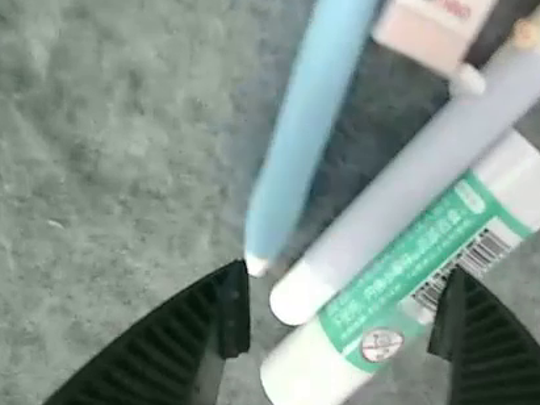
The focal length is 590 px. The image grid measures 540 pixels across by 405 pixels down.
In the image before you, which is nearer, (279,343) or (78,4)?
(78,4)

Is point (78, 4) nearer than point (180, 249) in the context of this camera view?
Yes

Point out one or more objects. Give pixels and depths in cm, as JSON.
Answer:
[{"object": "white glue stick", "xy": [421, 268], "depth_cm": 13.6}, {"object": "light blue pen", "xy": [329, 58], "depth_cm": 11.7}]

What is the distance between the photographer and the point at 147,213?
139 mm

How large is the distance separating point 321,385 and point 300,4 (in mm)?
90

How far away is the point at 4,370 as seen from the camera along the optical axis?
0.162 meters

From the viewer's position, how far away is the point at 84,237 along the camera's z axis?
14.3 cm

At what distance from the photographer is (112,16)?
11.9cm

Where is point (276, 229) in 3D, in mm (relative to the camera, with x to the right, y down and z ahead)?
(2, 6, 135)

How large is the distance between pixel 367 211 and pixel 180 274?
4.8cm

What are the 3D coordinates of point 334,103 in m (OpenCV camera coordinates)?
(0.013, -0.021, 0.122)

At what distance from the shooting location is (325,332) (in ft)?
0.476

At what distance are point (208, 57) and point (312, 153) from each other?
2.9 cm

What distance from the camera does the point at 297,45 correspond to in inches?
4.69

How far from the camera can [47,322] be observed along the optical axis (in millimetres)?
155

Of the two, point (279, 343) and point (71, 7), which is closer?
point (71, 7)

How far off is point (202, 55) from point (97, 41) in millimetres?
21

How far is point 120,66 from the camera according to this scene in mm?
124
